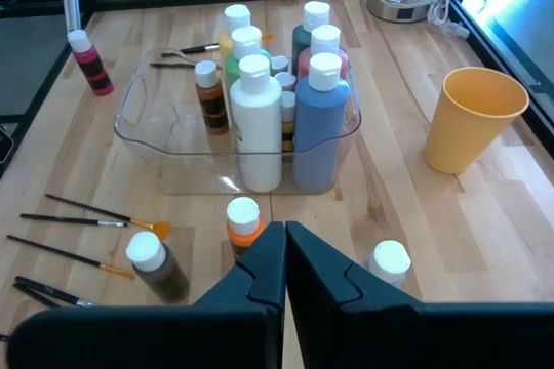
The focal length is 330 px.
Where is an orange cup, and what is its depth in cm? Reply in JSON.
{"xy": [484, 97], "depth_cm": 37.4}
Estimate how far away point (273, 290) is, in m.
0.063
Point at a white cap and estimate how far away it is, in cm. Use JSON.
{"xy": [145, 250], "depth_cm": 26.1}
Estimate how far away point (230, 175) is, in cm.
38.2
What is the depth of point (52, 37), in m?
2.246
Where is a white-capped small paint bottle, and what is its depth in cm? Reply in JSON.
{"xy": [387, 262], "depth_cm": 24.4}
